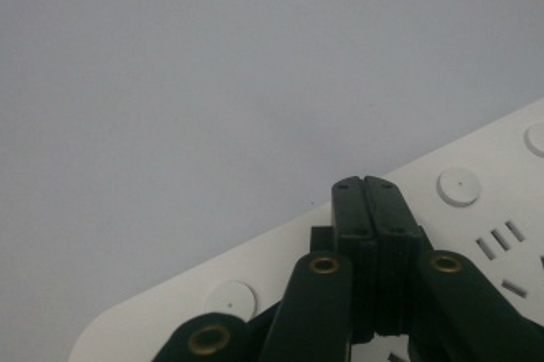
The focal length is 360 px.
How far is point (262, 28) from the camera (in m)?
0.21
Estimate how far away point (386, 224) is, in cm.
7.8
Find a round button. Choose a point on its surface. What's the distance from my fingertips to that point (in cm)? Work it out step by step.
Where the fingertips would meet: at (350, 204), depth ≈ 11.2 cm
Round button: at (459, 186), depth ≈ 12.3 cm
Forward = object depth - fingertip depth = 12.3 - 11.2 = 1.1 cm
Right of the fingertips ≈ 3.8 cm
Down from the fingertips ≈ -0.6 cm
Total distance = sqrt(forward^2 + right^2 + down^2) = sqrt(1.1^2 + 3.8^2 + (-0.6)^2) = 4.0 cm
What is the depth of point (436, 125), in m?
0.18
